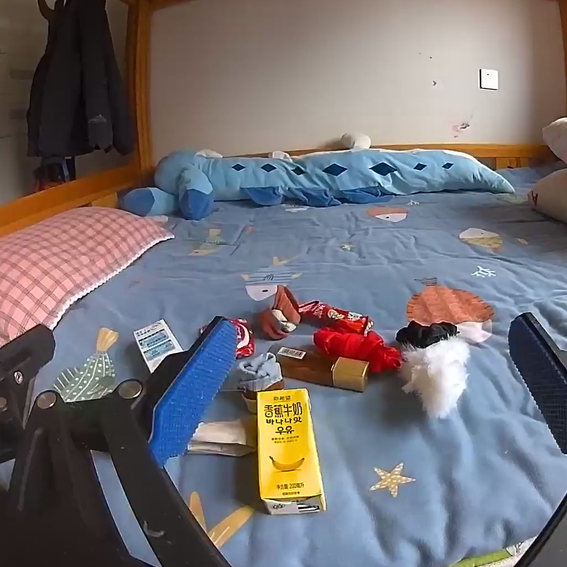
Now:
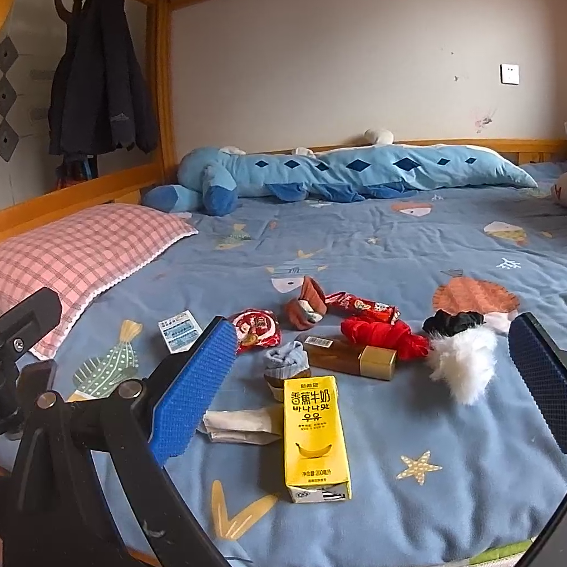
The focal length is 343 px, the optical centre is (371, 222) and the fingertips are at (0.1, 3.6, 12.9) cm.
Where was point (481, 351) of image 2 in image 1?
[452, 364]
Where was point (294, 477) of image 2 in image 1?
[268, 490]
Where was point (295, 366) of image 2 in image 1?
[268, 378]
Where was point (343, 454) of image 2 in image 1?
[316, 467]
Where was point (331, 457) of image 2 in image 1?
[304, 470]
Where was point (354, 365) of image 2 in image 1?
[327, 377]
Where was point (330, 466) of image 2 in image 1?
[303, 479]
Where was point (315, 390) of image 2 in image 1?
[288, 403]
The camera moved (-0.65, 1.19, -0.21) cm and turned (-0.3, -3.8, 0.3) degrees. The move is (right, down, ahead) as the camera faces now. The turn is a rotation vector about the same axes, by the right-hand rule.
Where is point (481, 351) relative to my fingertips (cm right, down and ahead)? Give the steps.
Same point in image 1: (452, 364)
Lens distortion: too large to triangulate
Estimated depth ≈ 30.1 cm
Right of the camera ≈ 10.6 cm
Down from the camera ≈ 12.4 cm
From the fingertips = (right, down, depth) - fingertips = (10.6, 12.4, 30.1) - (0.1, 3.6, 12.9) = (10.5, 8.8, 17.2) cm
Would closing now pinch that exact spot? no
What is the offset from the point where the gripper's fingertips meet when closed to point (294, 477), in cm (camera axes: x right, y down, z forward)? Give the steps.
Same point in image 1: (268, 490)
Lens distortion: too large to triangulate
Estimated depth ≈ 19.6 cm
Right of the camera ≈ -5.7 cm
Down from the camera ≈ 18.9 cm
From the fingertips = (right, down, depth) - fingertips = (-5.7, 18.9, 19.6) - (0.1, 3.6, 12.9) = (-5.8, 15.3, 6.7) cm
Would closing now pinch that exact spot? no
